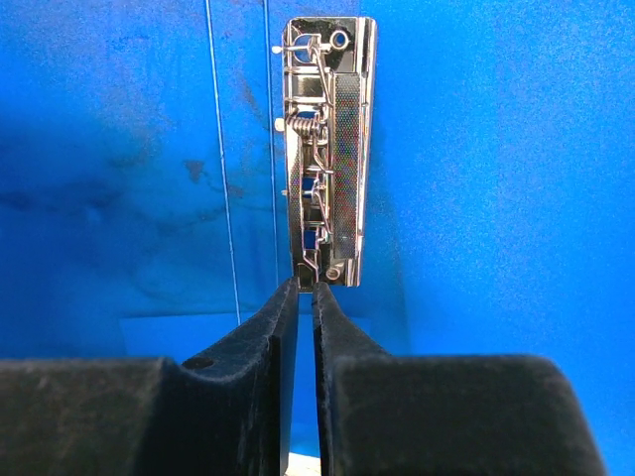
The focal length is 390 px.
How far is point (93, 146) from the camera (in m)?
0.14
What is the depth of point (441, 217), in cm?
16.0
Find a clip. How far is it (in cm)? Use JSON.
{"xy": [327, 52], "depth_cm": 12.6}
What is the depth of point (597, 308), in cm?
18.5
